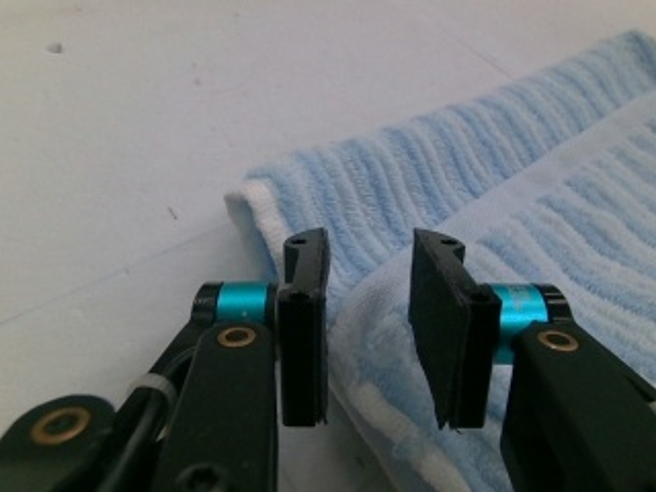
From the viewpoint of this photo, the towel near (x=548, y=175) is 17.0 cm away.
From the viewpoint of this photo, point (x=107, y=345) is 11.0 cm away.
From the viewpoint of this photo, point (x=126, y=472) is 5.0 cm away.
